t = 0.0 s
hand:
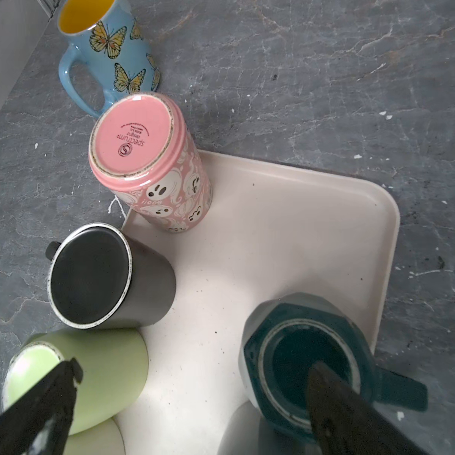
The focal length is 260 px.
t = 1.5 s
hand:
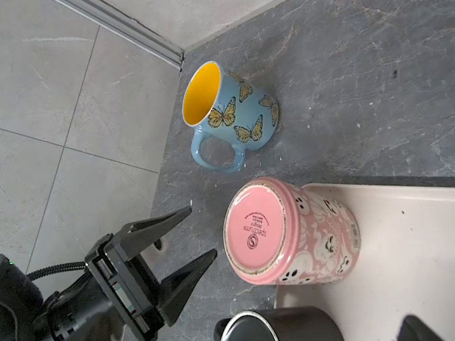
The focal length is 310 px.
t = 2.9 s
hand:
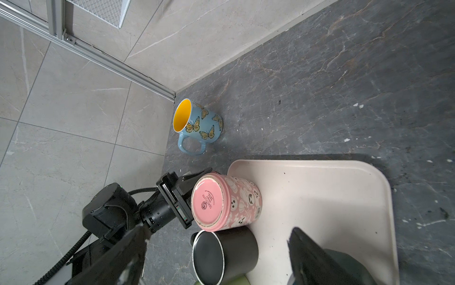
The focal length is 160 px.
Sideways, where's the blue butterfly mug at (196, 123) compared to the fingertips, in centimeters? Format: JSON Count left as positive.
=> {"left_cm": 4.6}
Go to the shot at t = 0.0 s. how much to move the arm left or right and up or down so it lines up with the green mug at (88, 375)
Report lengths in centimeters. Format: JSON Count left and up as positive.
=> {"left_cm": 7.8, "up_cm": -9.7}
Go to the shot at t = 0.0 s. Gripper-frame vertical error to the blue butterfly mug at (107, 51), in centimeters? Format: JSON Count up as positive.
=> {"up_cm": 12.6}
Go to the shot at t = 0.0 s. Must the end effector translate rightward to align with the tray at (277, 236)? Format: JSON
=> {"result": true}
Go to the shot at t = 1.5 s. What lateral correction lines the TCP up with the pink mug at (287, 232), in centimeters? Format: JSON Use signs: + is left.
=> {"left_cm": -2.9}
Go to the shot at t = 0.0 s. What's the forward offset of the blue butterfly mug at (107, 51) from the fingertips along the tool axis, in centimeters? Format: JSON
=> {"result_cm": 29.9}
